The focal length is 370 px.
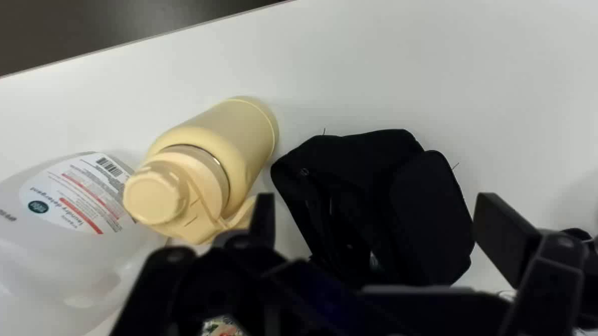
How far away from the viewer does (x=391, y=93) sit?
18.23 inches

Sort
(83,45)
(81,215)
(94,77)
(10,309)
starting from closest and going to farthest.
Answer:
(10,309), (81,215), (94,77), (83,45)

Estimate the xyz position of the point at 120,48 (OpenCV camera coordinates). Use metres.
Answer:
(-0.232, -0.155, 0.481)

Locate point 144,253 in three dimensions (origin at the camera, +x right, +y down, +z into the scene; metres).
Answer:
(-0.195, 0.109, 0.469)

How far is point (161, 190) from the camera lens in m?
0.259

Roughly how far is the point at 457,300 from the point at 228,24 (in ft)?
1.447

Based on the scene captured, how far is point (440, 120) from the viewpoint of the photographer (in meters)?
0.468

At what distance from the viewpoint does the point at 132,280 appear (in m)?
0.453

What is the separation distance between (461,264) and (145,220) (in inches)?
14.12

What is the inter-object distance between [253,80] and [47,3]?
126.0cm

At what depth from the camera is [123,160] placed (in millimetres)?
526

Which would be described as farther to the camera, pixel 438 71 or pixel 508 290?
pixel 508 290

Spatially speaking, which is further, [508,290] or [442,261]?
[508,290]

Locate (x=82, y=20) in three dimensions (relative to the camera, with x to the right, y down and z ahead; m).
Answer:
(-0.765, -0.522, 1.309)

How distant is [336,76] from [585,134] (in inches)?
12.67

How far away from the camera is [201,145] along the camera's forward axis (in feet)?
0.983

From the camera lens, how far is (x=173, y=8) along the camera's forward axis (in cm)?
126.3

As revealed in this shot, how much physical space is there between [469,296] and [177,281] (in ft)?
0.247

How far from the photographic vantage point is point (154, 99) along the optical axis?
0.494 meters

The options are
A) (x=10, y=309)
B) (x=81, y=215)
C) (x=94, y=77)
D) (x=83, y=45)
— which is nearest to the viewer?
(x=10, y=309)

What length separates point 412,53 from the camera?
44.7 centimetres

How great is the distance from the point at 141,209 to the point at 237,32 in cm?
27.9

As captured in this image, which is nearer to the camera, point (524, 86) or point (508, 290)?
point (524, 86)
